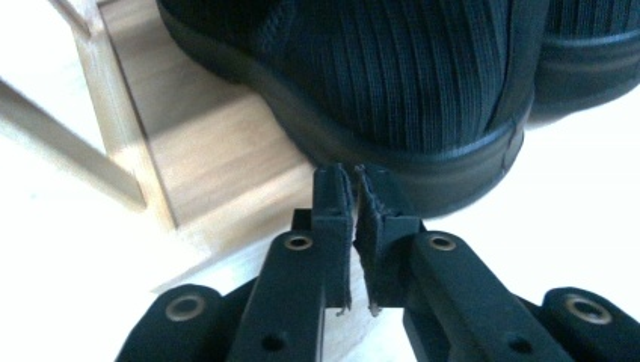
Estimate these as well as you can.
- the dark shoe located at (x=393, y=77) or the spot at (x=129, y=42) in front: the dark shoe located at (x=393, y=77)
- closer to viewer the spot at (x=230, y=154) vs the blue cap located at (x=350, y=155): no blue cap in this image
- the spot at (x=116, y=145) camera distance: 17 centimetres
- depth of the spot at (x=95, y=270): 15 centimetres
